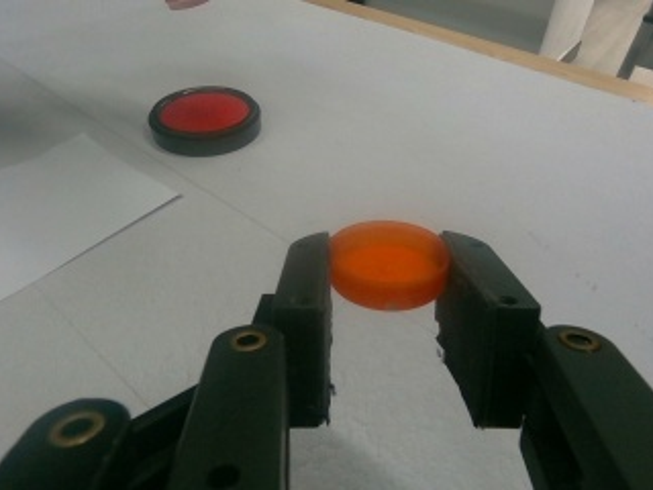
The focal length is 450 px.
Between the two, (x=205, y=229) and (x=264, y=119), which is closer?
(x=205, y=229)

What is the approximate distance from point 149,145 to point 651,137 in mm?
334

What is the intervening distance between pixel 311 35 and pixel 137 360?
1.154ft

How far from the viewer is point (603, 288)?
0.197m

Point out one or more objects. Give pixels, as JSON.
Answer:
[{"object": "flat orange disc", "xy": [388, 264]}]

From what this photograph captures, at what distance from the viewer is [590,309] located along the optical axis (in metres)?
0.187

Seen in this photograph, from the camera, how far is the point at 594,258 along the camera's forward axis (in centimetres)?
21.0

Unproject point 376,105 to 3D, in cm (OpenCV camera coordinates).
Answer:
(3.7, -10.2, 32.1)

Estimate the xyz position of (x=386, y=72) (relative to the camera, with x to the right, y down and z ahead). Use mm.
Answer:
(50, -142, 362)

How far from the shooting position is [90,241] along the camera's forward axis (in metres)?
0.214

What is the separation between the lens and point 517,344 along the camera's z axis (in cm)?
7.1

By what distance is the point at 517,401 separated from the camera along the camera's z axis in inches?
2.91

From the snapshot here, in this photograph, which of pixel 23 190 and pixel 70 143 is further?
pixel 70 143

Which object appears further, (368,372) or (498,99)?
(498,99)

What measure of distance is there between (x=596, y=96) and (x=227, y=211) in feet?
0.986

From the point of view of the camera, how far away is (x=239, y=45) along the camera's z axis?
1.303 ft

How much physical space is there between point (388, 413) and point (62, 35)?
0.432 m

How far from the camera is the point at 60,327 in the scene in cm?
17.9
